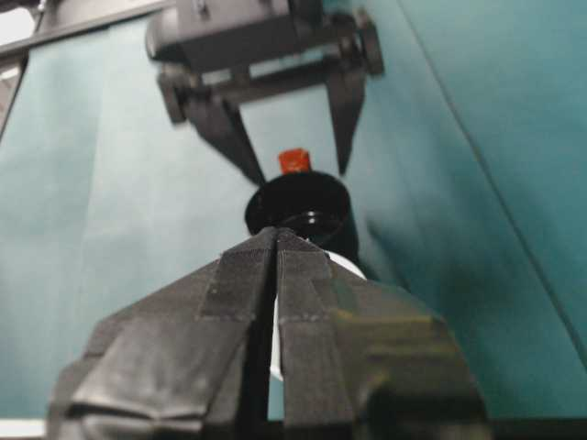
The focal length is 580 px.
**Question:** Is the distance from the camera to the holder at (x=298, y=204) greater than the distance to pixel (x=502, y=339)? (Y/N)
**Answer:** Y.

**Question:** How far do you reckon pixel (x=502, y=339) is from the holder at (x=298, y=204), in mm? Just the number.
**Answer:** 166

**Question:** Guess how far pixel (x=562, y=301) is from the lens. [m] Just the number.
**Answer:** 0.363

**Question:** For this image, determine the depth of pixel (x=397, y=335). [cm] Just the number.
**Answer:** 6.6

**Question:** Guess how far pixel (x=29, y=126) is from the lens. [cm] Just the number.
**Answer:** 64.1

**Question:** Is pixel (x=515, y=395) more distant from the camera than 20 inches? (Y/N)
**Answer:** N.

